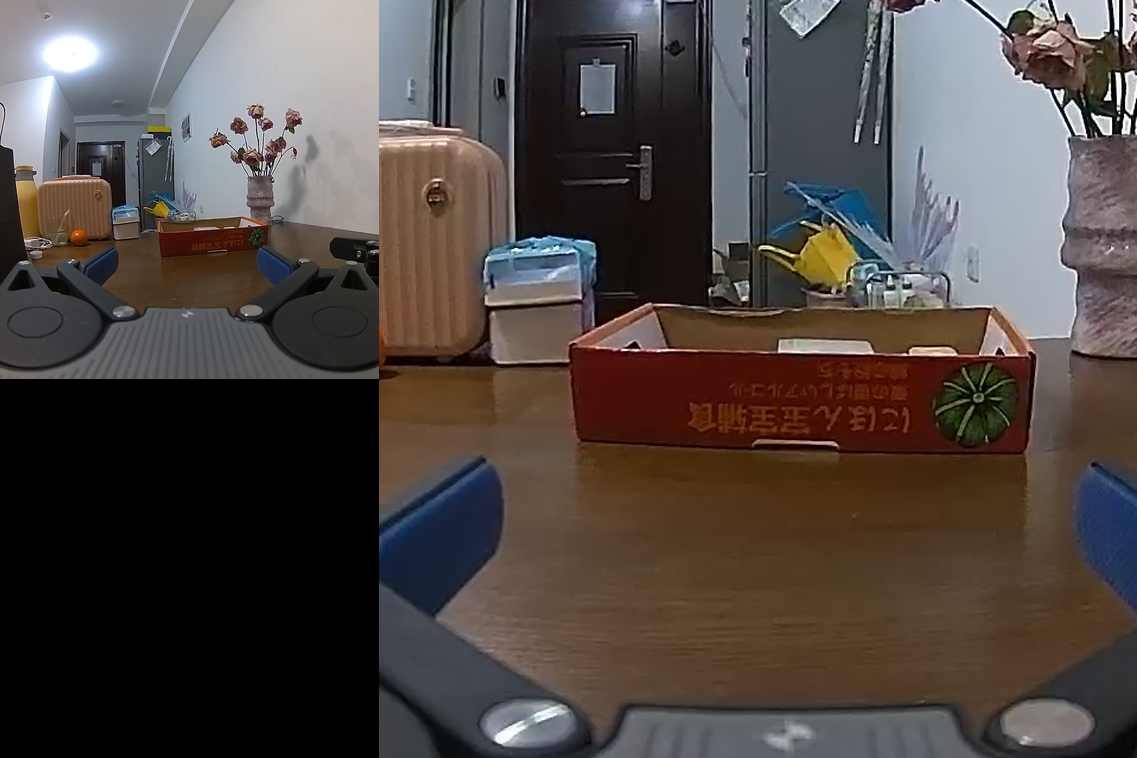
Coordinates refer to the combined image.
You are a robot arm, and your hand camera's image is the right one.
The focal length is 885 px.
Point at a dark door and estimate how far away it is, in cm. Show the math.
Location: (612, 137)
Edges: (515, 147), (710, 148)
Span in the image = sqrt((710 - 515)^2 + (148 - 147)^2) = 195 px
Actual span ≈ 115.2 cm
Distance from the camera = focal length * actual span / span in the image = 885 * 115.2 / 195 = 522.8 cm
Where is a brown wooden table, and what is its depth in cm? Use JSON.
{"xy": [791, 565], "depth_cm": 40.8}
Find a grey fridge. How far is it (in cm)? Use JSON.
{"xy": [821, 126], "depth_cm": 342.7}
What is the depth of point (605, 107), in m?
4.998
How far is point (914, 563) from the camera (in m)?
0.408
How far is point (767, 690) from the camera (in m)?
0.297
